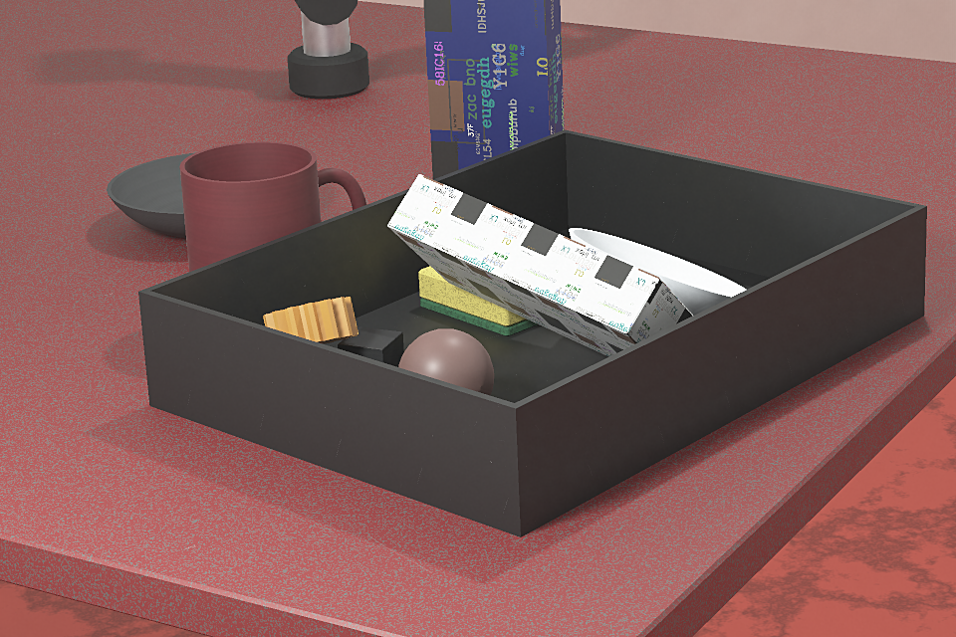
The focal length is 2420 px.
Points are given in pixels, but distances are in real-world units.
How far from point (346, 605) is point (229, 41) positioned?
3.818 ft

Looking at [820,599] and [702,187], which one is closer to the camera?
[702,187]

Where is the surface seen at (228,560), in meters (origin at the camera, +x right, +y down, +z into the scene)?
(-0.132, 0.128, 1.279)

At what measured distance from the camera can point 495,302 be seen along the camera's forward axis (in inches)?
60.44

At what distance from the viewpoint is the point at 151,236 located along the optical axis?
1.778 metres

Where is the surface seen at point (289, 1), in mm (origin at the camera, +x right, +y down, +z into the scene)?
(-191, -320, 2442)

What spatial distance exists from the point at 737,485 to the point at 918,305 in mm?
277

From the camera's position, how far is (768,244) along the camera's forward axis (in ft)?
5.336

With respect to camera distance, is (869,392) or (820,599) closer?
(869,392)

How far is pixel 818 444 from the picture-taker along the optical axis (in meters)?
1.385

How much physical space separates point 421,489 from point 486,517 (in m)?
0.048

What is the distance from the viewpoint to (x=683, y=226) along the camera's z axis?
1.672m

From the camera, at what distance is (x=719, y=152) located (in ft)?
6.261

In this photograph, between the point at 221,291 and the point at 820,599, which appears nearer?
the point at 221,291

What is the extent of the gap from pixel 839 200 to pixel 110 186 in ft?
1.802

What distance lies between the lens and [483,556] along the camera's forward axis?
1.270m

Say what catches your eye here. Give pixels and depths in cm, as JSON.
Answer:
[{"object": "gear", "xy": [317, 320], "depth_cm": 143.8}]

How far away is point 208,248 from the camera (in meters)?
1.547
